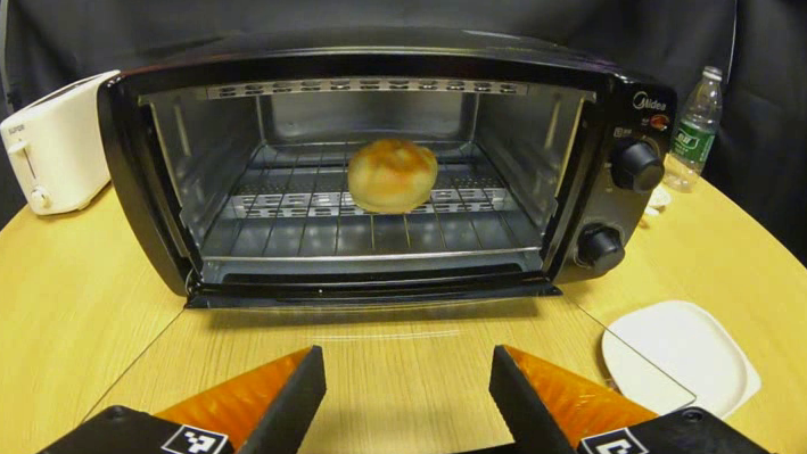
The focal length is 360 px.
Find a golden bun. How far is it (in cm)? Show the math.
Pixel: (394, 166)
Edges: (347, 176), (436, 176)
Span in pixels = 436 − 347 = 89 px
True span ≈ 6.4 cm
Distance from the camera = focal length × true span ÷ span in pixels = 360 × 6.4 ÷ 89 = 25.9 cm
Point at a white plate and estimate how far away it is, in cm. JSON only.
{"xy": [677, 360], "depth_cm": 19.9}
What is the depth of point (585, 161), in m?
0.19
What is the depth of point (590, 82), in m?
0.16
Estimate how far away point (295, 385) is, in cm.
10.9
